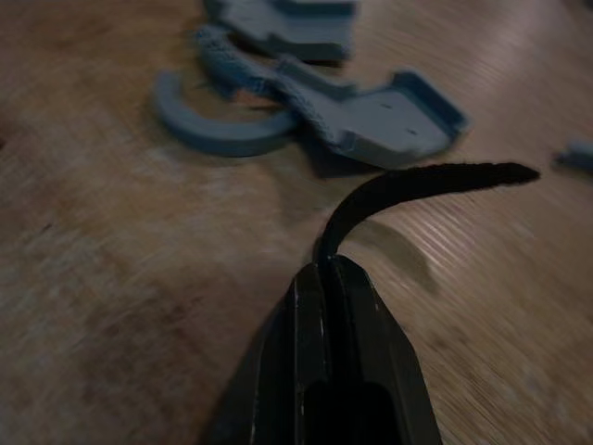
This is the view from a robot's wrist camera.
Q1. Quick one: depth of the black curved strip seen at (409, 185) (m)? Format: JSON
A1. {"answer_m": 0.129}

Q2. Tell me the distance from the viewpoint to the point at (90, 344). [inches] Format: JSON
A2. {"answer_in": 3.5}

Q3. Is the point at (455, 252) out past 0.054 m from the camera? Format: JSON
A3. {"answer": true}

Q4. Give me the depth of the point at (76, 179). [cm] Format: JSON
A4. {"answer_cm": 11.5}

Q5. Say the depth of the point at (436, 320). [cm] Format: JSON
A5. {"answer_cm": 10.6}

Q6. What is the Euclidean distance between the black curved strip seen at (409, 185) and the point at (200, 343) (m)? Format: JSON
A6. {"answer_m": 0.084}

